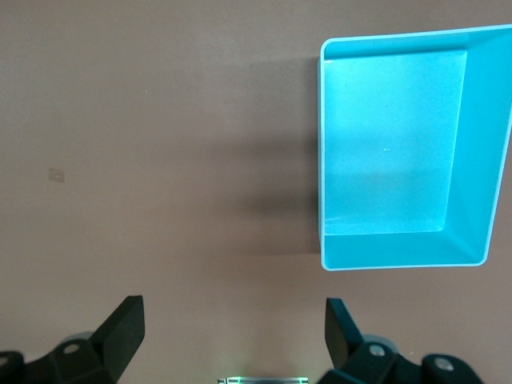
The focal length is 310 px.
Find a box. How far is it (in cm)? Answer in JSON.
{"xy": [400, 147], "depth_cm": 50.5}
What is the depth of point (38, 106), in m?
0.51
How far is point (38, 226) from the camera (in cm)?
57.4
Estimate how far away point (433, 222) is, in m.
0.54
